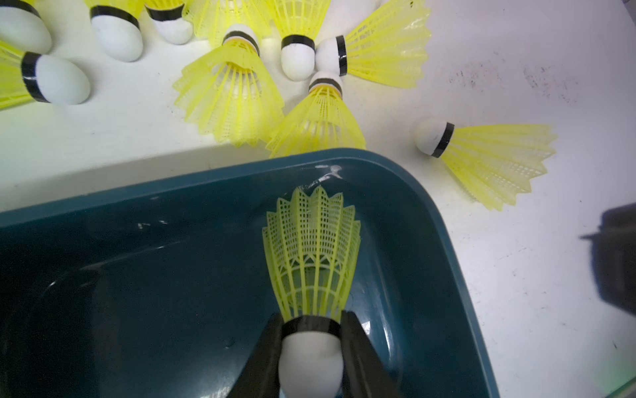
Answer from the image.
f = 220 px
**If the yellow shuttlecock located at (493, 156) tows the yellow-green shuttlecock located at (296, 15) behind it, which way is the pair heading in the image, right or left?**
Right

**Is the yellow-green shuttlecock located at (296, 15)'s center x pixel coordinate greater than the yellow shuttlecock located at (493, 156)'s?**
No

**Tearing strips off a print of this image starting at its bottom, which of the yellow shuttlecock located at (493, 156) or the yellow-green shuttlecock located at (296, 15) is torn away first?**
The yellow shuttlecock

**Picture a shutter sliding up over the image from the bottom. Which gets covered first: the yellow-green shuttlecock located at (296, 15) or the yellow shuttlecock located at (493, 156)?**
The yellow shuttlecock

